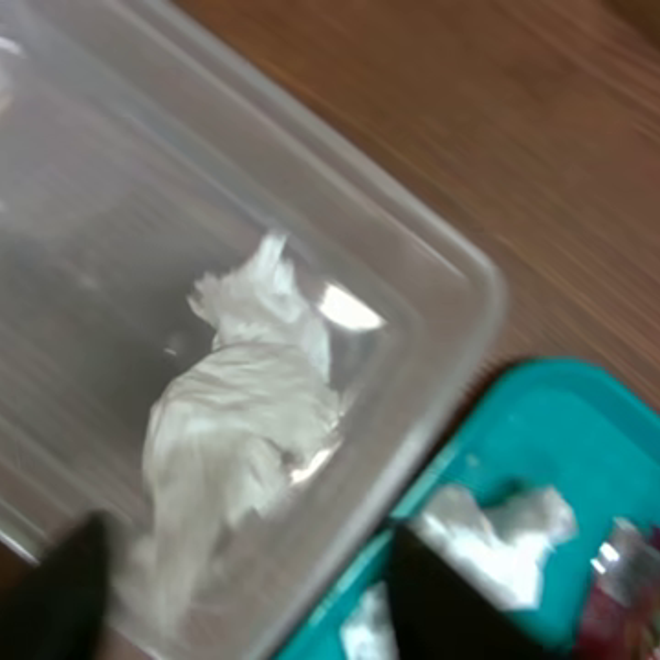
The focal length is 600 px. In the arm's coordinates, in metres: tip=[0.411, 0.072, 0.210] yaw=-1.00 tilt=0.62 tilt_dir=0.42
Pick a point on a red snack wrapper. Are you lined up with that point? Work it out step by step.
Red snack wrapper: pixel (659, 576)
Going straight down, the gripper lands at: (205, 459)
Gap right in the picture ≈ 0.216 m
Gap up in the picture ≈ -0.053 m
Picture right, in the arm's axes = (cos(yaw), sin(yaw)) = (cos(-1.00), sin(-1.00)) = (0.540, -0.841)
Picture up, in the arm's axes = (-sin(yaw), cos(yaw)) = (0.841, 0.540)
Move = gap right × picture right + gap up × picture up = 0.216 × (0.540, -0.841) + (-0.053) × (0.841, 0.540) = (0.072, -0.210) m
Goal = tip + move = (0.411, 0.072) + (0.072, -0.210) = (0.483, -0.138) m
Length of the move = √(0.072² + (-0.210)²) = 0.222 m
Lined up (within 0.02 m)? 0.222 ≥ 0.02, so no
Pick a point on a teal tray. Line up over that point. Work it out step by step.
Teal tray: pixel (561, 431)
Going straight down, the gripper lands at: (205, 459)
Gap right in the picture ≈ 0.193 m
Gap up in the picture ≈ 0.015 m
Picture right, in the arm's axes = (cos(yaw), sin(yaw)) = (cos(-1.00), sin(-1.00)) = (0.540, -0.841)
Picture up, in the arm's axes = (-sin(yaw), cos(yaw)) = (0.841, 0.540)
Move = gap right × picture right + gap up × picture up = 0.193 × (0.540, -0.841) + 0.015 × (0.841, 0.540) = (0.117, -0.154) m
Goal = tip + move = (0.411, 0.072) + (0.117, -0.154) = (0.528, -0.082) m
Length of the move = √(0.117² + (-0.154)²) = 0.193 m
Lined up already (within 0.02 m)? 0.193 ≥ 0.02, so no
